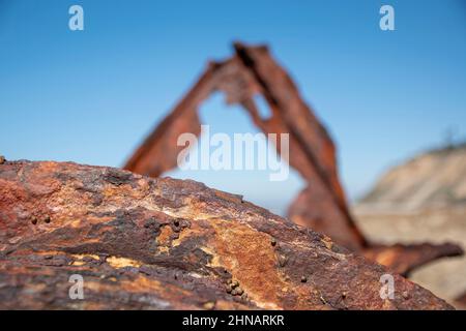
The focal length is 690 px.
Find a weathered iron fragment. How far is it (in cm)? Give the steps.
Location: (301, 152)
Edge pixels: (193, 87), (429, 261)
Size in pixels = √((429 − 193)² + (261 − 87)²) = 293 px
Actual size ≈ 105.0 cm
Distance from the camera = focal length × actual size / size in pixels = 690 × 105.0 / 293 = 247.3 cm
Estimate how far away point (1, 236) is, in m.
1.340
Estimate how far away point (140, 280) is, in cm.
127.6
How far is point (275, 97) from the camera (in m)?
2.518
